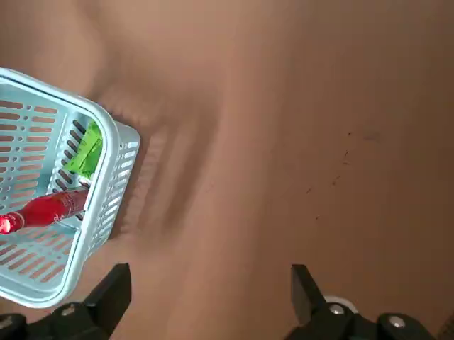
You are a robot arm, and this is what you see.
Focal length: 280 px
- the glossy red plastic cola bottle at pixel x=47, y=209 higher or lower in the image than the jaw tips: higher
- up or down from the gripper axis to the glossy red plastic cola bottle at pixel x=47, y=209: down
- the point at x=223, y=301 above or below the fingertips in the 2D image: below
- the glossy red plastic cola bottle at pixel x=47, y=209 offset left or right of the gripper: 287 millimeters to the left
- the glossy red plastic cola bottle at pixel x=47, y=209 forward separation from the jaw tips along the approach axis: 286 millimeters
